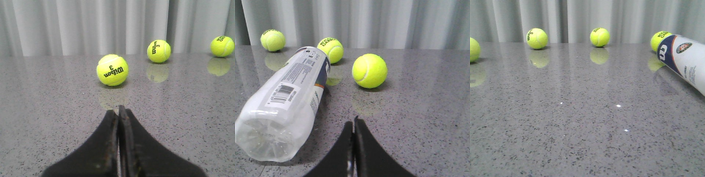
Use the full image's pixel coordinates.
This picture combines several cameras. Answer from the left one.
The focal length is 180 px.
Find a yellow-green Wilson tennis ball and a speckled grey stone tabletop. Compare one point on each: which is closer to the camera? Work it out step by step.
Yellow-green Wilson tennis ball: pixel (112, 69), depth ≈ 33.8 cm
Speckled grey stone tabletop: pixel (51, 111), depth ≈ 28.9 cm
Depths: 28.9 < 33.8
Closer to the camera: speckled grey stone tabletop
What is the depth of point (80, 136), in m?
0.232
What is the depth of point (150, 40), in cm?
62.3
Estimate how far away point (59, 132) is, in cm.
23.9
